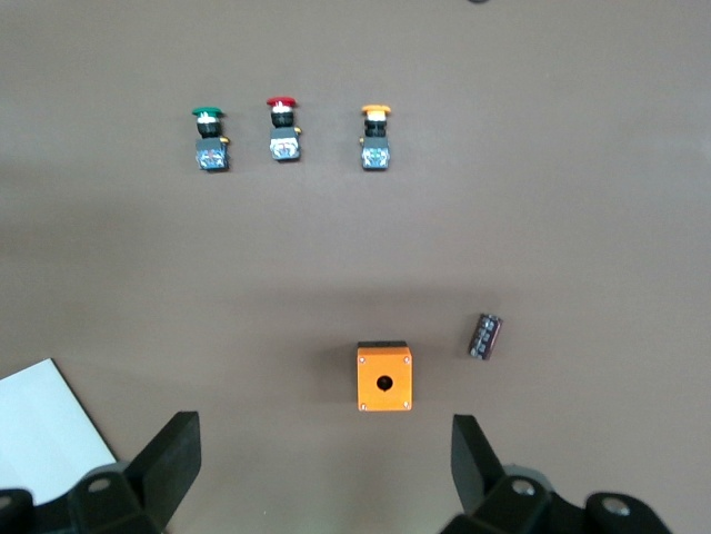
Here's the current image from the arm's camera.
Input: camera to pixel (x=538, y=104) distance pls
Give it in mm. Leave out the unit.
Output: 582
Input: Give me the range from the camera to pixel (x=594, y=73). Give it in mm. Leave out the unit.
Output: 576
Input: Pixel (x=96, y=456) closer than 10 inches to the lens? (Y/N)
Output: N
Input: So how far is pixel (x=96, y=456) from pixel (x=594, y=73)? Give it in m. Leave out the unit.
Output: 0.887
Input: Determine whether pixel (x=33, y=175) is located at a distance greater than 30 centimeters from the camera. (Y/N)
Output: Y
